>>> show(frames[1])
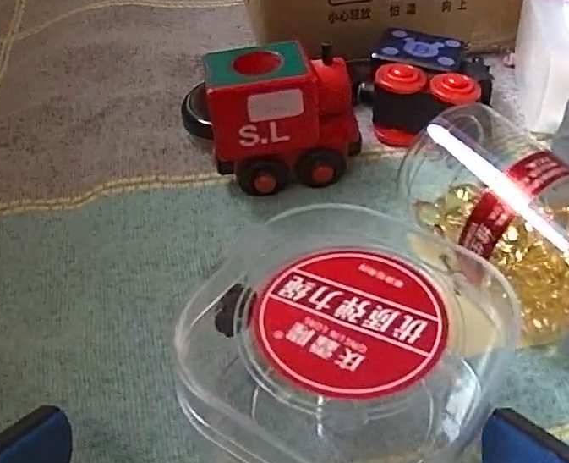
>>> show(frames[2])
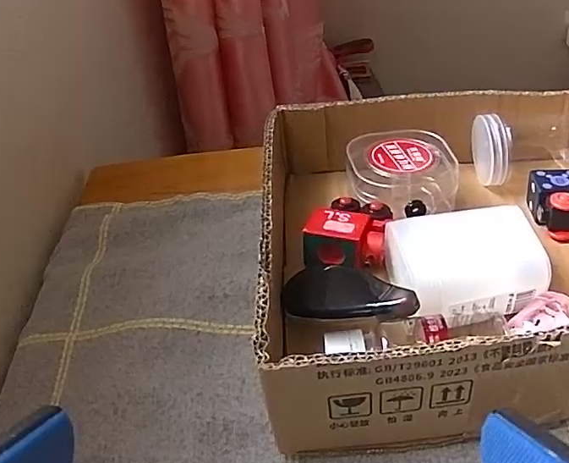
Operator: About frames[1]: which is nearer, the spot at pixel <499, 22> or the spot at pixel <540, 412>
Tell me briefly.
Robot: Looks like the spot at pixel <540, 412>.
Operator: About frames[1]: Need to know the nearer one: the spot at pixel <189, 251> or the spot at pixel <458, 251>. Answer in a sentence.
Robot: I'd say the spot at pixel <458, 251>.
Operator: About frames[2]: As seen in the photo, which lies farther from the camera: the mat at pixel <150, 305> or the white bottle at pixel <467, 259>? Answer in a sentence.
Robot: The mat is further away.
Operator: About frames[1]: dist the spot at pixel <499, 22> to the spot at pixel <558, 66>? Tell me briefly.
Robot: Best guess: 71mm.
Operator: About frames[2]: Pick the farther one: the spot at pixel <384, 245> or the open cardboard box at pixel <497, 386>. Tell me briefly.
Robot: Probably the spot at pixel <384, 245>.
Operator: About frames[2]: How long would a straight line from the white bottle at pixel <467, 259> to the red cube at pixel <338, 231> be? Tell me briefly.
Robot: About 87mm, straight-line.
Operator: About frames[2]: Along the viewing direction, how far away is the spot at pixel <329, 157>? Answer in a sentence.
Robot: The depth is 483mm.
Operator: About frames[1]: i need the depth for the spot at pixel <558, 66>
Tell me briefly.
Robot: Around 219mm.
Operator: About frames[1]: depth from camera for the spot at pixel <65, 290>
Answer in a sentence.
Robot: The depth is 204mm.
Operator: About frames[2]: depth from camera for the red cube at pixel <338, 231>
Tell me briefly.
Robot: About 378mm.
